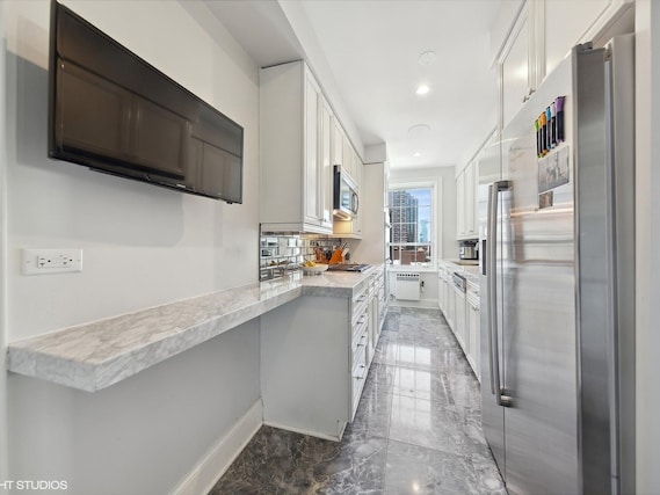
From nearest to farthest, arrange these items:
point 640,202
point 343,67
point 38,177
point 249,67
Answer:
point 640,202
point 38,177
point 249,67
point 343,67

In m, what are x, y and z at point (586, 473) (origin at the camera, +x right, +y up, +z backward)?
(0.79, -0.70, -0.76)

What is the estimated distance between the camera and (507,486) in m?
1.25

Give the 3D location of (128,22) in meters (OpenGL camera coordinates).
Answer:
(-0.80, 0.90, -1.09)

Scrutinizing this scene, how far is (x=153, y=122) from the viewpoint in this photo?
3.36 ft

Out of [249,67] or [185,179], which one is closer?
[185,179]

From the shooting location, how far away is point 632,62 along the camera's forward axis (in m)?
0.68

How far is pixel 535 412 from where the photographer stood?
0.98 metres

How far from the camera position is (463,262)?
354 centimetres

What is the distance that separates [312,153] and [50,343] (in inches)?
68.0

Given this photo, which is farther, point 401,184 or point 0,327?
point 401,184

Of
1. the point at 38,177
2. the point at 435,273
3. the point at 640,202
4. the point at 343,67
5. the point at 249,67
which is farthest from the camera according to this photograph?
the point at 435,273

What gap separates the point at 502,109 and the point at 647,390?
1.61 metres

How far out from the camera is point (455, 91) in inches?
99.5

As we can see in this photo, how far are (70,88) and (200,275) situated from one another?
0.89 meters

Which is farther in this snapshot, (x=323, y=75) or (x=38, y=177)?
(x=323, y=75)

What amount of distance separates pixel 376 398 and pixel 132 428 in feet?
5.40

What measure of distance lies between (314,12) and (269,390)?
2.62 meters

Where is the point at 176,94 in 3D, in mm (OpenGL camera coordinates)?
(-631, 638, -1120)

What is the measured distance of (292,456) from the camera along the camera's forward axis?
5.12 feet

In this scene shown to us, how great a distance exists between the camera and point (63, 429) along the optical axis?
0.88 metres

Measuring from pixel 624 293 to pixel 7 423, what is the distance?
1.76 m

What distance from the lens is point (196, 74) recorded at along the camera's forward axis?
1415 mm
